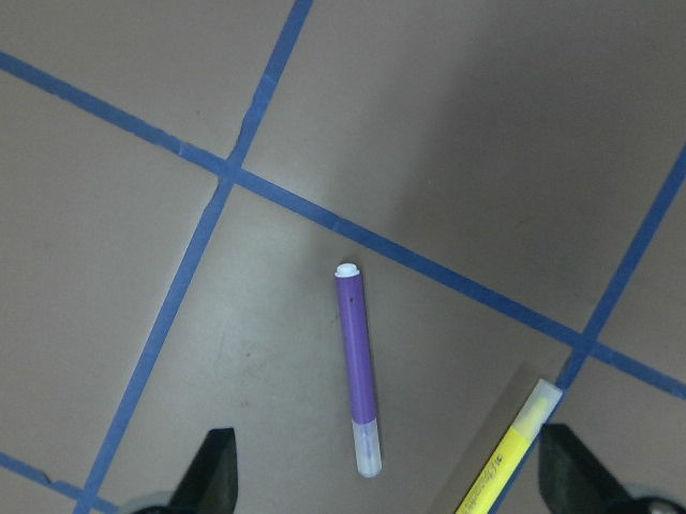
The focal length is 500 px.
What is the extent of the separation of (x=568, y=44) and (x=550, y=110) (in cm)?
3.7

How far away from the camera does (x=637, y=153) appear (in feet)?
0.950

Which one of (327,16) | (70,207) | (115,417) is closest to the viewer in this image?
(327,16)

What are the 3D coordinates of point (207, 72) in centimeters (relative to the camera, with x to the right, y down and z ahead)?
(-8.0, -10.8, 28.7)

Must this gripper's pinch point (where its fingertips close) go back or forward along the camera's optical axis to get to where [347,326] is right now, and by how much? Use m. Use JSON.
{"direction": "forward", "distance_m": 0.139}

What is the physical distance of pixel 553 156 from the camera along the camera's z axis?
0.954ft

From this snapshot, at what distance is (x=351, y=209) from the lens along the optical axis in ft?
0.979

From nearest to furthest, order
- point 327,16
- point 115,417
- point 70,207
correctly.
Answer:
1. point 327,16
2. point 70,207
3. point 115,417

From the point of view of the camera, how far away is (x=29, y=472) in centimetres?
33.0

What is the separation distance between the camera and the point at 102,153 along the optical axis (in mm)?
296

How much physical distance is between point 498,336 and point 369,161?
0.135m

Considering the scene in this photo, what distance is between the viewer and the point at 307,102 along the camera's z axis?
11.38 inches

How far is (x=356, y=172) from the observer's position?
29.5cm

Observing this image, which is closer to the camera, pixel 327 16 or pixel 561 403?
pixel 327 16

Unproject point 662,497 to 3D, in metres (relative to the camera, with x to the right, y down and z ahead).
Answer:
(0.208, 0.157, 0.324)

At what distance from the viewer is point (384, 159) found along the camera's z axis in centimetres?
29.3

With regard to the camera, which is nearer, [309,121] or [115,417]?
[309,121]

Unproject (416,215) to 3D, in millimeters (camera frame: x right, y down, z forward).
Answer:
(42, -26, 298)

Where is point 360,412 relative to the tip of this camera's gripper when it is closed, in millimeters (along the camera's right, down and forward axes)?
(-3, 38, 148)

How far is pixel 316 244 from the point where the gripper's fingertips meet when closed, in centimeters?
16.0

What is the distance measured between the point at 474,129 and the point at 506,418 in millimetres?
182

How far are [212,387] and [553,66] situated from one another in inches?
11.10

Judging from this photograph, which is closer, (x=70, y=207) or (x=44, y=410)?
(x=70, y=207)

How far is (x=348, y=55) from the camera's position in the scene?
0.933 feet

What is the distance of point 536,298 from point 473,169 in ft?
0.289

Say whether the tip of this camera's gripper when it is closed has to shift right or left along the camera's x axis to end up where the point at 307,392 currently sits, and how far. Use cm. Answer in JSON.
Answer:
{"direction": "left", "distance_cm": 3.7}

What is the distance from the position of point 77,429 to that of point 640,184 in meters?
0.384
